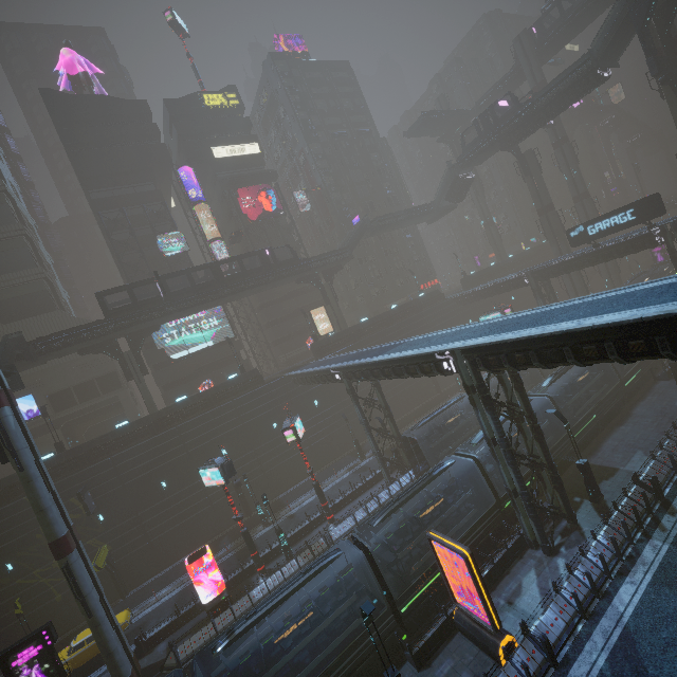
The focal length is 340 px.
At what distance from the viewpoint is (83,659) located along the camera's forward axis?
2273cm

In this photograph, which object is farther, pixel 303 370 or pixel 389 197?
pixel 389 197

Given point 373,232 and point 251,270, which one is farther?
point 373,232

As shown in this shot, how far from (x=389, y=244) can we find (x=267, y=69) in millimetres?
37310

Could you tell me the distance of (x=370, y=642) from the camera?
15109 mm

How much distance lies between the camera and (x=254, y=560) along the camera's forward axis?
24891mm

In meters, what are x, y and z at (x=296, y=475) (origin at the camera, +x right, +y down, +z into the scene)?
(-4.86, 15.92, 39.34)

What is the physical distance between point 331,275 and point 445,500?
36205mm

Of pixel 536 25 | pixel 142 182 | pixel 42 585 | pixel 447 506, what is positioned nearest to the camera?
pixel 447 506

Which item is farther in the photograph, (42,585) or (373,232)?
(373,232)

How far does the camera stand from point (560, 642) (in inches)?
527

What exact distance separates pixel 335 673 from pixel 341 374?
18980mm

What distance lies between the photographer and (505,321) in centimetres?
1680

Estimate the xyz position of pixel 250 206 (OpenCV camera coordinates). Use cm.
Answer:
(-1330, -1983, 5097)

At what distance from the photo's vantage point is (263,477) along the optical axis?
37.5 meters

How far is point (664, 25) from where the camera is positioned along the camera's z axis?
107 ft

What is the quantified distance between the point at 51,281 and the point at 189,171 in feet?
83.0

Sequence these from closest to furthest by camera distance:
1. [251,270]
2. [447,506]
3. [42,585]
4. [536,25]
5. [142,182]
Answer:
[447,506], [42,585], [251,270], [142,182], [536,25]

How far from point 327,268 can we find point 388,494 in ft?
104

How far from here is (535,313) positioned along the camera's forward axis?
15.5 meters

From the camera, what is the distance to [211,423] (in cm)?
3594

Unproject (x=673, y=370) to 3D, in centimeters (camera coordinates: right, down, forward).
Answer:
(2587, 249, 2616)

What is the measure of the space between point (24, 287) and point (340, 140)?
53025 mm
